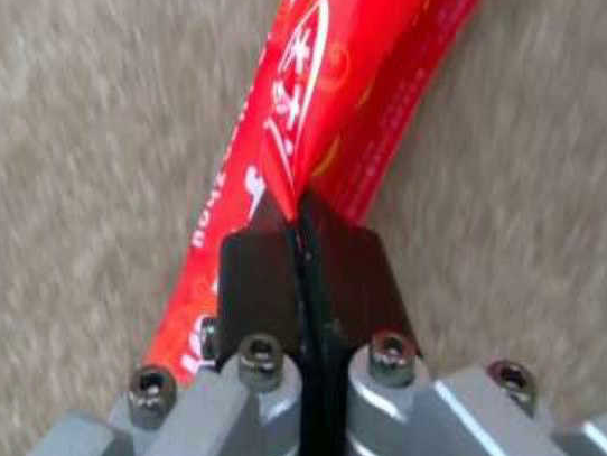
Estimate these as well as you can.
Operator: Estimate how far from the lens point (346,25) is. [centimeters] Roughly is fine. Reply in plain English.
Robot: The depth is 13 cm.
Operator: Which is nearest the camera out of point (308,197) and point (558,6)? Reply in plain English.
Robot: Point (308,197) is closer to the camera.
Operator: closer one? point (461,66) / point (375,328)
Reply in plain English.
Robot: I'd say point (375,328).
Operator: What depth would a depth sensor at the camera report for point (11,189)? [centimeters] Roughly is fine. Reply in plain English.
Robot: Depth: 17 cm.
Operator: How far off is point (511,151) from whoever took this picture? [centimeters] Roughly is fine. Reply in plain English.
Robot: 16 cm or so.
Operator: Next, the distance between point (375,328) and point (308,197). [centimeters] Roughly is fine. Reply in plain English.
Robot: Around 4 cm, point to point.
Operator: Estimate the distance that separates point (558,6) and point (346,25). [centimeters] Roughly is fine. Reply in plain English.
Robot: About 7 cm.
Operator: How far is point (461,66) to point (511,151)? [centimeters] Roughly is fine. Reply in plain English.
Robot: About 2 cm apart.
